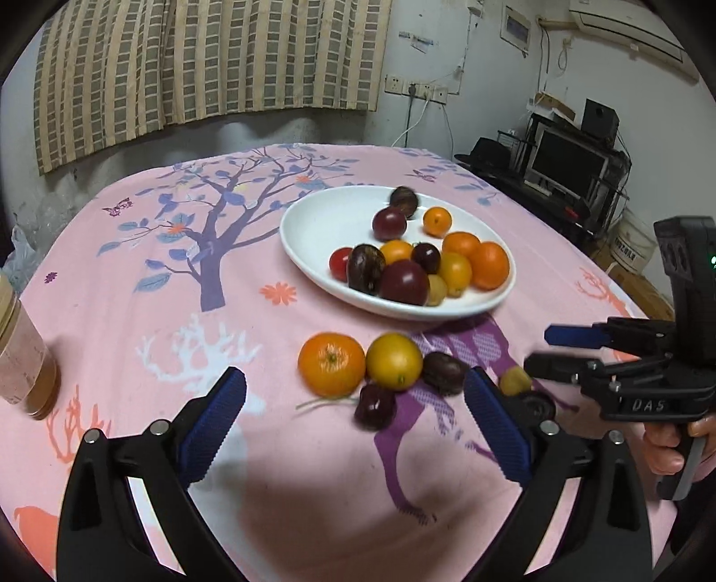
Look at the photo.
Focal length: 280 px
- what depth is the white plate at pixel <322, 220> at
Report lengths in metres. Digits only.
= 0.323
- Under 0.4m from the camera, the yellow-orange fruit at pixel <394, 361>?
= Yes
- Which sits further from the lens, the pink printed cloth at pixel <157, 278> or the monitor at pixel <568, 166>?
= monitor
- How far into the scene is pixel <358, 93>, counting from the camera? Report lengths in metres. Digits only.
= 0.821
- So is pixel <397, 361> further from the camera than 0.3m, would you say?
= No
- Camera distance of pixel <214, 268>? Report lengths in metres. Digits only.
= 0.250
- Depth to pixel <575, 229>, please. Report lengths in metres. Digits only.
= 0.782
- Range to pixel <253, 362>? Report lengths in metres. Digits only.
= 0.182
